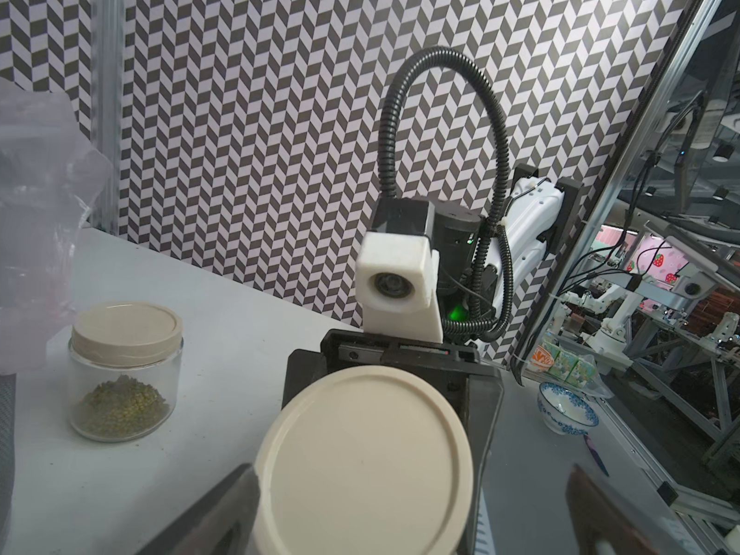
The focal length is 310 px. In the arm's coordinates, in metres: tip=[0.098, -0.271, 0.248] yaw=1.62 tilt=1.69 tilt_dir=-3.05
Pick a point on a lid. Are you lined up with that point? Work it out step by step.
Lid: at (363, 465)
Where the gripper would land, going straight down: (369, 525)
Offset right in the picture: about -0.004 m
Offset up in the picture: about 0.018 m
Picture right, in the arm's axes = (cos(yaw), sin(yaw)) = (cos(1.62), sin(1.62)) = (-0.049, 0.999)
Picture up, in the arm's axes = (-sin(yaw), cos(yaw)) = (-0.999, -0.049)
Move = offset right * picture right + offset up * picture up = -0.004 * (-0.049, 0.999) + 0.018 * (-0.999, -0.049) = (-0.018, -0.005) m
Goal = tip + move = (0.098, -0.271) + (-0.018, -0.005) = (0.080, -0.276) m
Distance to move = sqrt((-0.018)^2 + (-0.005)^2) = 0.019 m
Lined up (within 0.02 m)? 0.019 < 0.02, so yes
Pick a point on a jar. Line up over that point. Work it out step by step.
Jar: at (126, 343)
Where the gripper would land, going straight down: (369, 525)
Offset right in the picture: about -0.206 m
Offset up in the picture: about 0.169 m
Picture right, in the arm's axes = (cos(yaw), sin(yaw)) = (cos(1.62), sin(1.62)) = (-0.049, 0.999)
Picture up, in the arm's axes = (-sin(yaw), cos(yaw)) = (-0.999, -0.049)
Move = offset right * picture right + offset up * picture up = -0.206 * (-0.049, 0.999) + 0.169 * (-0.999, -0.049) = (-0.159, -0.214) m
Goal = tip + move = (0.098, -0.271) + (-0.159, -0.214) = (-0.061, -0.485) m
Distance to move = sqrt((-0.159)^2 + (-0.214)^2) = 0.267 m
Lined up before moving (within 0.02 m)? 0.267 >= 0.02, so no
